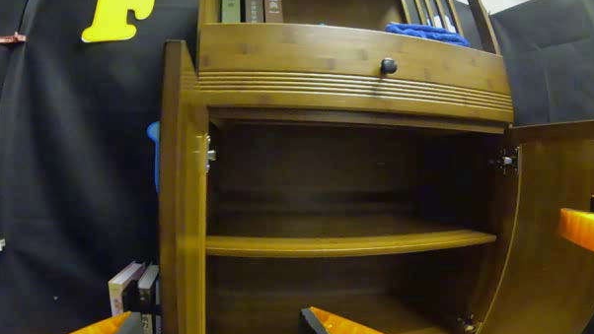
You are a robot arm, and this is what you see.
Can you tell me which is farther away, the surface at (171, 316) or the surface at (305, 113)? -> surface at (305, 113)
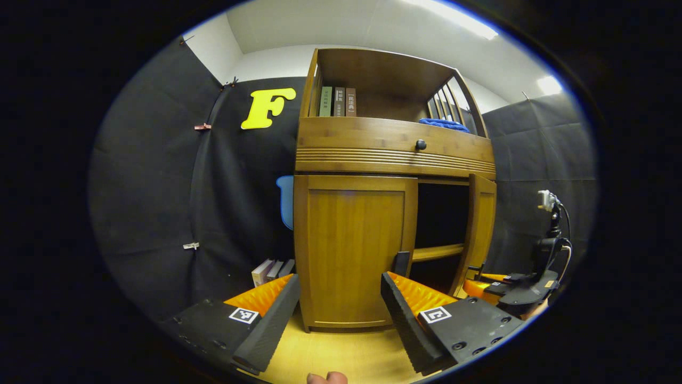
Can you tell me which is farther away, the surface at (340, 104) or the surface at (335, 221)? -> surface at (340, 104)
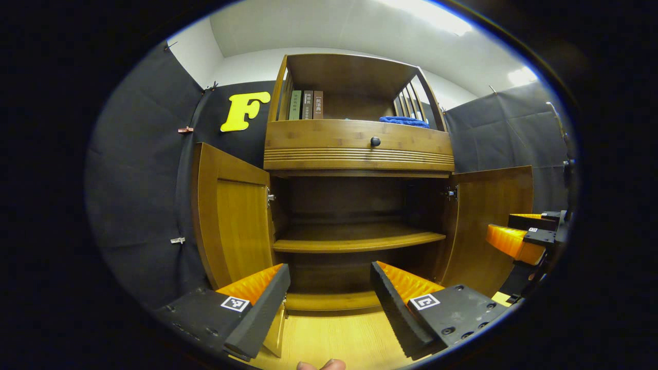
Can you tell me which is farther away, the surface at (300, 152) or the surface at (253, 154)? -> surface at (253, 154)
